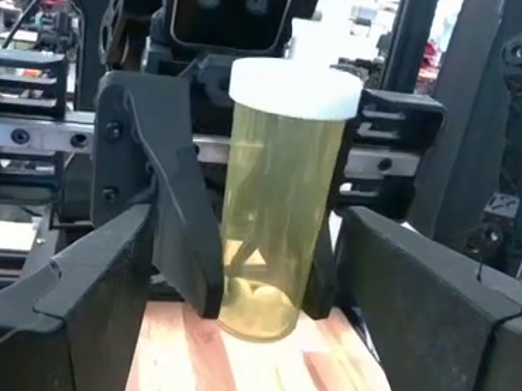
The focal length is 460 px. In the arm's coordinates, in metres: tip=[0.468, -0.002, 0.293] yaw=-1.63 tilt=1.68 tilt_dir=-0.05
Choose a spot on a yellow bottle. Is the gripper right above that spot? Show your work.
Yellow bottle: at (295, 98)
Spot straight below the gripper: (250, 271)
Gap right in the image: about 0.001 m
Gap up in the image: about -0.012 m (measured parallel to the ground, though from here the point appears above the landing spot)
Image right, in the arm's axes = (cos(yaw), sin(yaw)) = (cos(-1.63), sin(-1.63)) = (-0.059, -0.998)
Image up, in the arm's axes = (-sin(yaw), cos(yaw)) = (0.998, -0.059)
Move = gap right * image right + gap up * image up = 0.001 * (-0.059, -0.998) + (-0.012) * (0.998, -0.059) = (-0.012, 0.000) m
New position = tip + move = (0.468, -0.002) + (-0.012, 0.000) = (0.456, -0.002) m
Distance to move = sqrt((-0.012)^2 + 0.000^2) = 0.012 m
Lined up (within 0.02 m)? 0.012 < 0.02, so yes
